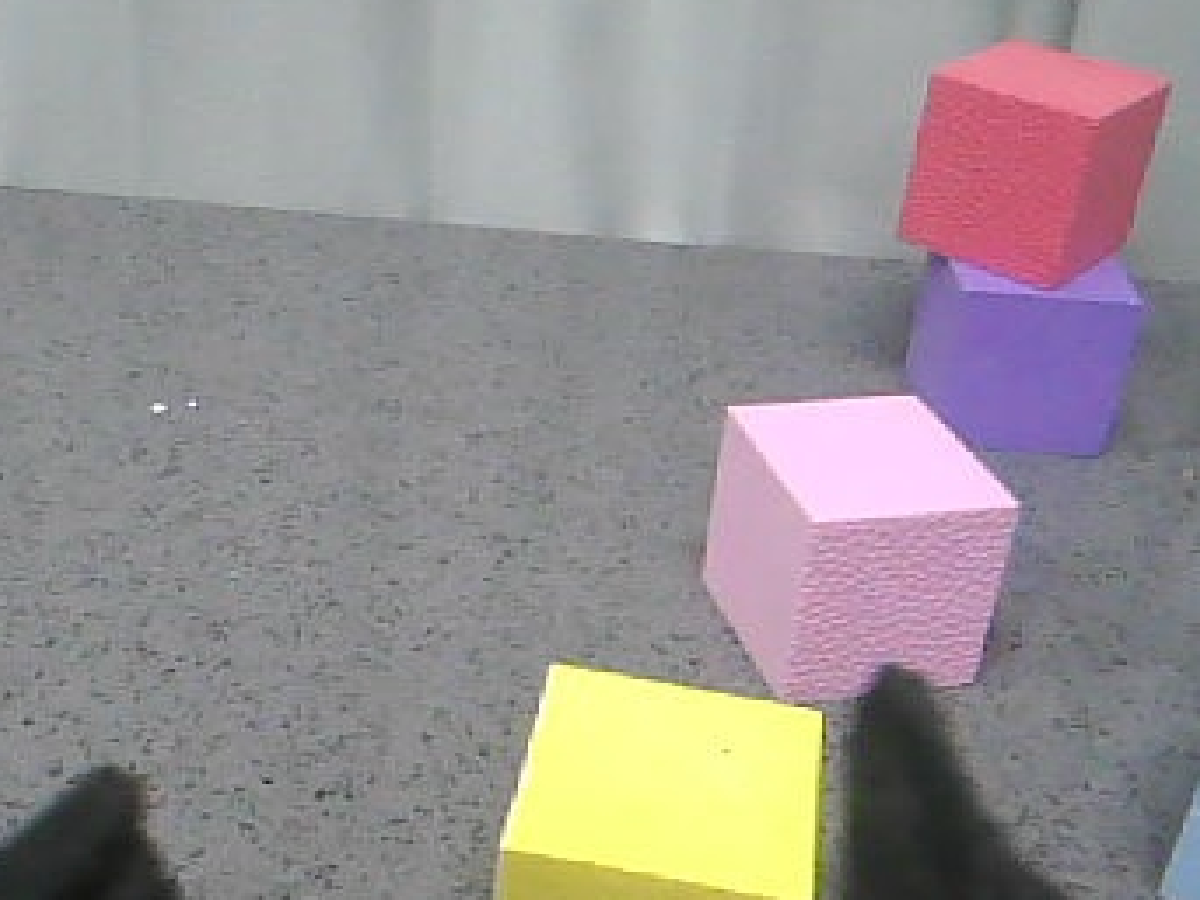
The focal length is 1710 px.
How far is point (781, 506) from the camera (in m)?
0.456
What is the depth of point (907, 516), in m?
0.445
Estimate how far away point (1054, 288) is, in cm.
57.6
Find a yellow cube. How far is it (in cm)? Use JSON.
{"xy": [659, 845], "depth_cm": 32.8}
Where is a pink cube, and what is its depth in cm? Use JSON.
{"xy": [862, 530], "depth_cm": 44.4}
